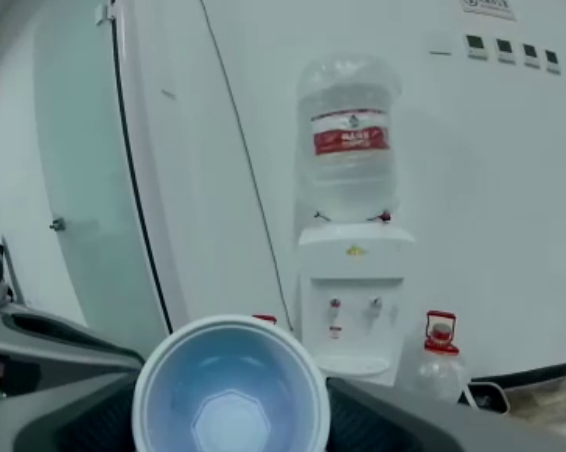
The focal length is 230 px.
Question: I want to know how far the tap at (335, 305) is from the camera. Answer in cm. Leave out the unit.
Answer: 65.0

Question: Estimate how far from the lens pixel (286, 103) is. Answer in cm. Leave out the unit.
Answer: 80.3

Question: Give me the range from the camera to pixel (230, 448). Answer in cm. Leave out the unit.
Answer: 7.2

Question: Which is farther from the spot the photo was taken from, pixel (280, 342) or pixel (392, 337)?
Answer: pixel (392, 337)

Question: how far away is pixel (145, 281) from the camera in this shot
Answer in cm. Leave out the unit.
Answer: 72.4

